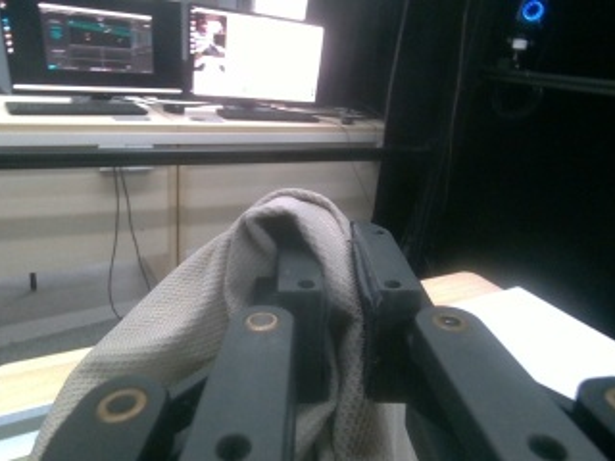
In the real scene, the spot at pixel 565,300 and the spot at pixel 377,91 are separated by 4.0 feet, point to point.
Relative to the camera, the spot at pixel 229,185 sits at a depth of 5.2 feet.
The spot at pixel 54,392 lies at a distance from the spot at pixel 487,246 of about 4.8 feet.
